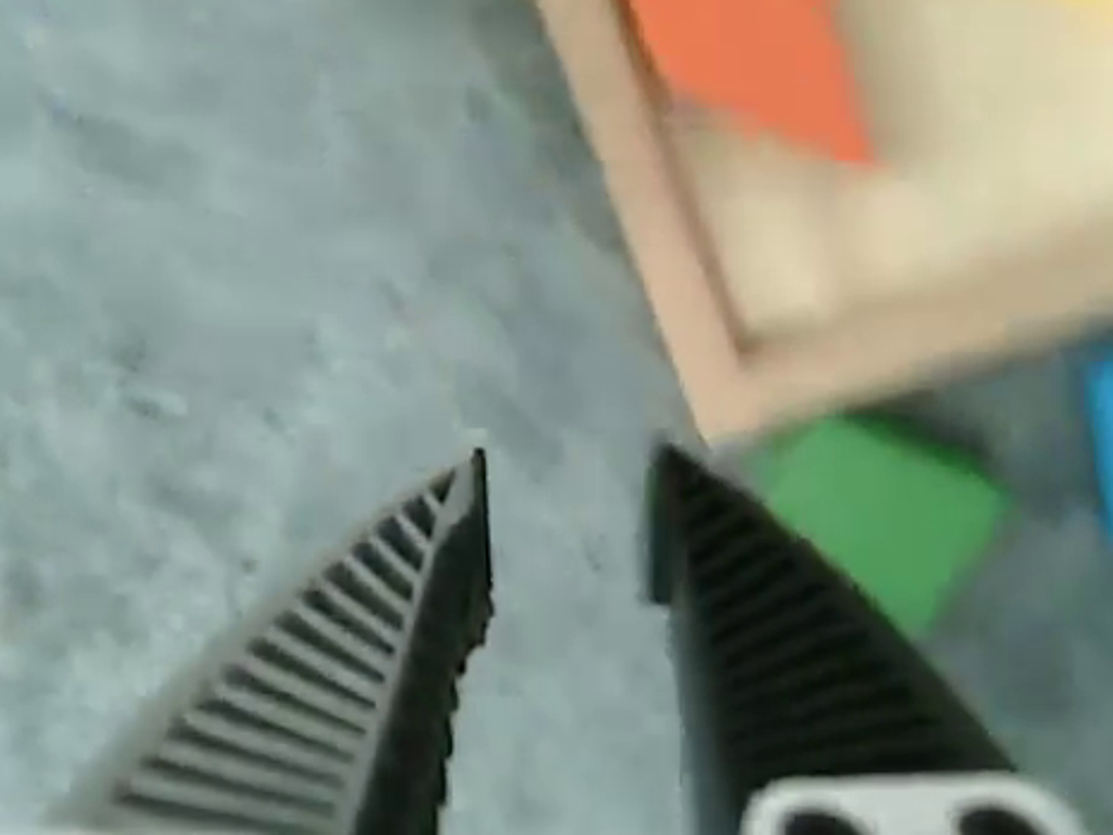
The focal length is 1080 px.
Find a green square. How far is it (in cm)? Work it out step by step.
Pixel: (879, 508)
Opposite edges: (809, 425), (967, 568)
Apparent span = √((967 − 809)² + (568 − 425)²) = 213 px
Real span ≈ 3.8 cm
Distance from the camera = focal length × real span / apparent span = 1080 × 3.8 / 213 = 19.3 cm
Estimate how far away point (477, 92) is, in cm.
17.2
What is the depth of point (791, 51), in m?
0.158
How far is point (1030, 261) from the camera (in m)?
0.172
